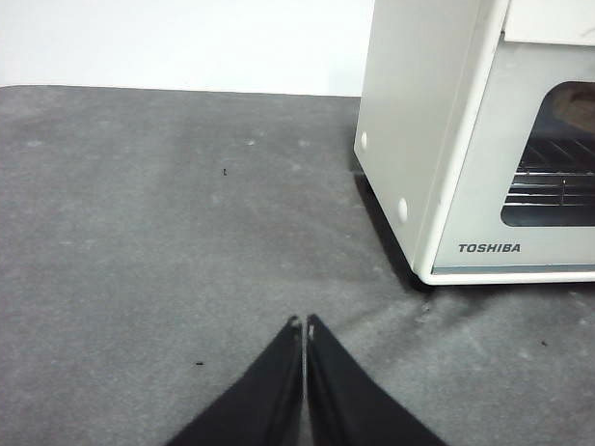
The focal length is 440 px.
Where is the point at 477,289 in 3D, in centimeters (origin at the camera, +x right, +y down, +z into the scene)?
(13.3, 4.9, 32.1)

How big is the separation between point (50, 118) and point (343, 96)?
1.359ft

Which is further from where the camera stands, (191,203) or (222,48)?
(222,48)

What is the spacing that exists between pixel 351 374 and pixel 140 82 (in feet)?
2.195

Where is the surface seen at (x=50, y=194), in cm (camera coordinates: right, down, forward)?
(-22.1, -2.6, 39.9)

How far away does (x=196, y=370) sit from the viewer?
0.816 feet

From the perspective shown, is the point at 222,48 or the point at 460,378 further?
the point at 222,48

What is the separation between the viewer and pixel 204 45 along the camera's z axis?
0.639 metres

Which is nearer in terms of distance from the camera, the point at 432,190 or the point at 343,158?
the point at 432,190

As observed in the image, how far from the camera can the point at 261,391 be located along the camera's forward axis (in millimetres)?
81

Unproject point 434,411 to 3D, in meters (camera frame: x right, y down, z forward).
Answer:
(0.074, 0.101, 0.235)

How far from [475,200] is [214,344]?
17.6 centimetres

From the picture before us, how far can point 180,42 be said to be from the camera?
2.080 ft

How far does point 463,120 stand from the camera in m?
0.224

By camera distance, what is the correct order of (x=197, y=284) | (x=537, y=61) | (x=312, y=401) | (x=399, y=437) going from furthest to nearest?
(x=197, y=284) → (x=537, y=61) → (x=312, y=401) → (x=399, y=437)

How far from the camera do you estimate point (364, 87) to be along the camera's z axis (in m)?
0.413

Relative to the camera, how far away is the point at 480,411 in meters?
0.237

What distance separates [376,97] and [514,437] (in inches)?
10.53

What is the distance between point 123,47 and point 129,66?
1.01 inches

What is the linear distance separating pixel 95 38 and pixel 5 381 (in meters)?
0.532

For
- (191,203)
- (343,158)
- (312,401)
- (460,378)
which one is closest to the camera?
(312,401)

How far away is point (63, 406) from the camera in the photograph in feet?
0.743

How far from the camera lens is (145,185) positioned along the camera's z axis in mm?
422
